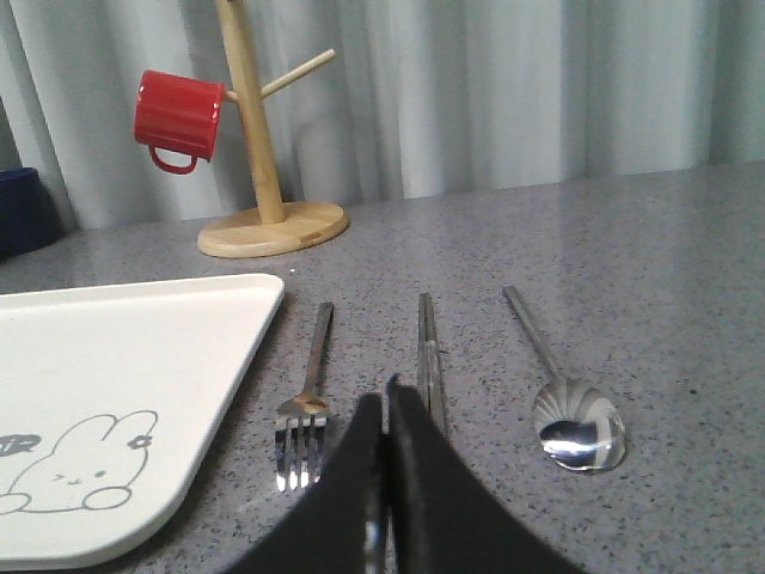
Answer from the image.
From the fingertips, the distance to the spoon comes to 17.0cm.
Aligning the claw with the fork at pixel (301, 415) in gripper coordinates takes 3.9cm to the left and 8.4cm down.
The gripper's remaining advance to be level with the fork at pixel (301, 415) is 13.0cm.
